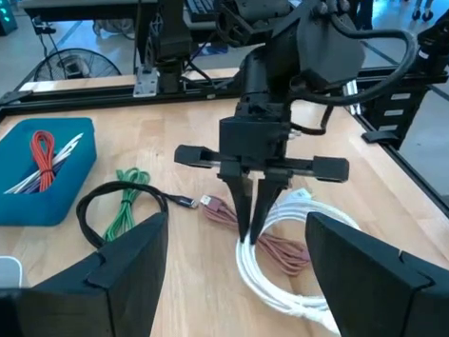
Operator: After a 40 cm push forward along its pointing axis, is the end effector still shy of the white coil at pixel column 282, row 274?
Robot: No.
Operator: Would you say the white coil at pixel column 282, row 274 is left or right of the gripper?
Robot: right
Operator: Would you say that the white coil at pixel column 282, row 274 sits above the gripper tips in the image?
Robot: No.
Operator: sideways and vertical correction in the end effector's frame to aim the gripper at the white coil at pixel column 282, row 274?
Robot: 7.2 cm to the right, then 17.1 cm down.
